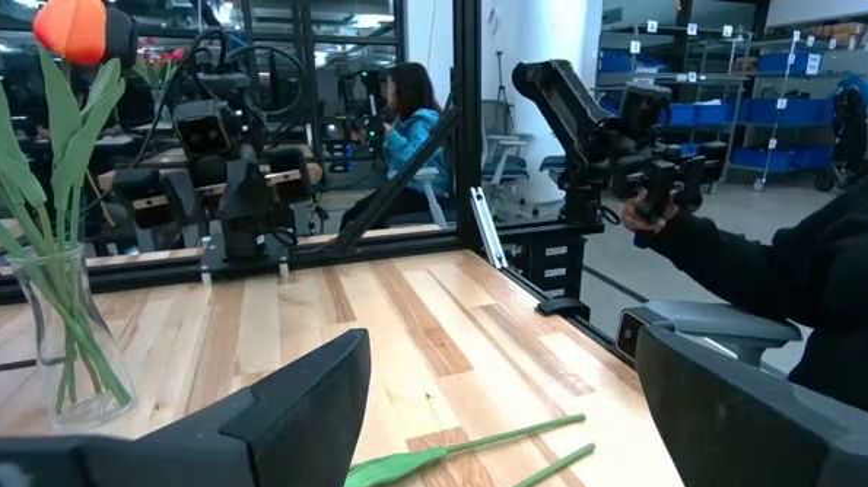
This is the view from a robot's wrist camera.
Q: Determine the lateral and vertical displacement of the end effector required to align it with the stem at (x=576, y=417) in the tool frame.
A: The sideways and vertical offset from the gripper's axis to the stem at (x=576, y=417) is 0.083 metres to the right and 0.202 metres down.
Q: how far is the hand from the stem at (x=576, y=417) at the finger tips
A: The stem at (x=576, y=417) lies roughly 0.323 metres from the fingertips.
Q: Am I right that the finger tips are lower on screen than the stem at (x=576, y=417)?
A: No.
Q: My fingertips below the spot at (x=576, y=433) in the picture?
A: No.
